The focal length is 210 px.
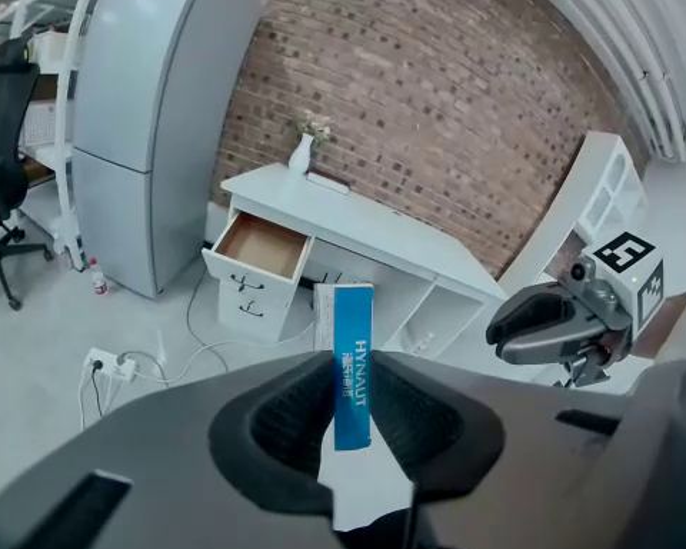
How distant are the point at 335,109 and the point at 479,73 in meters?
0.911

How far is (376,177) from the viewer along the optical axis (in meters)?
1.218

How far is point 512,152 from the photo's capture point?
107.1 centimetres

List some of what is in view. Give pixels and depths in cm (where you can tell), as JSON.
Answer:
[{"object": "box", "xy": [353, 365], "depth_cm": 10.9}, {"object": "drawer", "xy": [265, 245], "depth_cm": 88.5}, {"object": "grey refrigerator", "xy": [152, 99]}]

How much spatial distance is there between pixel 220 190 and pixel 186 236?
376 mm

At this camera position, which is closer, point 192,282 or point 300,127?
point 300,127

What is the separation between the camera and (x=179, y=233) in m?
1.055

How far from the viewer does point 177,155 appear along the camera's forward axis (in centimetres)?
75.4

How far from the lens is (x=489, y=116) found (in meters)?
0.957

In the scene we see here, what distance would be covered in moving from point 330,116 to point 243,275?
38.29 inches

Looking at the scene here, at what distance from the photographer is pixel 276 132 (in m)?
1.063

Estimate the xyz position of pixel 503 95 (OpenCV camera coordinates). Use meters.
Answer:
(0.998, -1.086, 0.866)

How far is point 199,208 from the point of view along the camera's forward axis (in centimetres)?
117.2

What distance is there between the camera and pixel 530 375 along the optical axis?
1.325 m

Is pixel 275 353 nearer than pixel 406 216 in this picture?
Yes

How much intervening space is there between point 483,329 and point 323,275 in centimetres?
139.0

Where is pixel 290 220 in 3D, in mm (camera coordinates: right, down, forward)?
(-190, -192, 754)

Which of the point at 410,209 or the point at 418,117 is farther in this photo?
the point at 410,209
